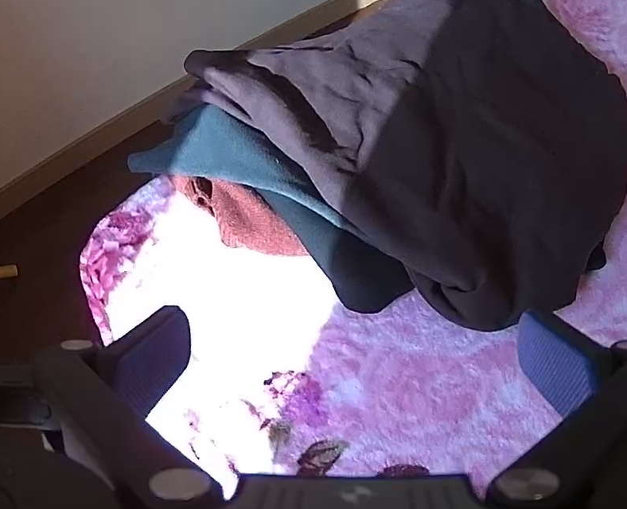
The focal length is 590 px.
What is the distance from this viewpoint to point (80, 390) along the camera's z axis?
90 mm

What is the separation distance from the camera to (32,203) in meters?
1.536

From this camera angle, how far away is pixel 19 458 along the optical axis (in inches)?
2.63

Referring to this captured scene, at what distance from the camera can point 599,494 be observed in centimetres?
5.9

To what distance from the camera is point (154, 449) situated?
75 mm
